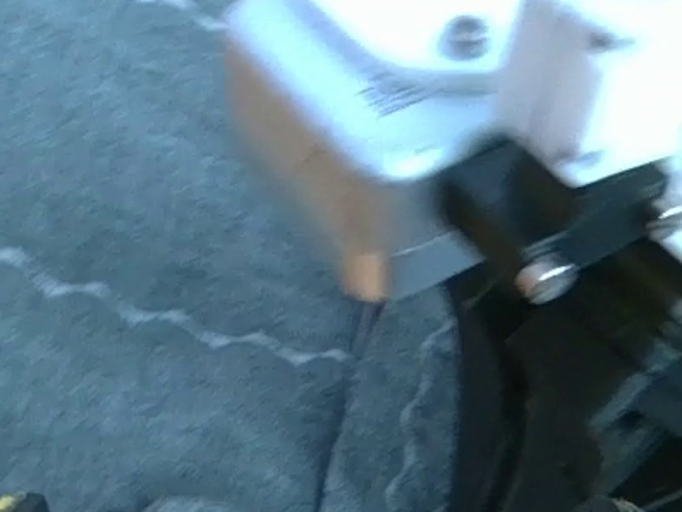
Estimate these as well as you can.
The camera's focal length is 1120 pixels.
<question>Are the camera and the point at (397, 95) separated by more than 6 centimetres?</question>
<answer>Yes</answer>
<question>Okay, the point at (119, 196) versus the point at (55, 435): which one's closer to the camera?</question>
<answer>The closer one is the point at (55, 435).</answer>
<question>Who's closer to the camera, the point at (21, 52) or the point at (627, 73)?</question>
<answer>The closer one is the point at (627, 73).</answer>
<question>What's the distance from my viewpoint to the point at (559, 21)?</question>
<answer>The camera is 13.4 centimetres from the point at (559, 21).</answer>
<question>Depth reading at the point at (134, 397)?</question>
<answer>I'd say 26.7 centimetres.</answer>
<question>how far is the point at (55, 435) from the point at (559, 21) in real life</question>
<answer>They're about 16.4 centimetres apart.</answer>
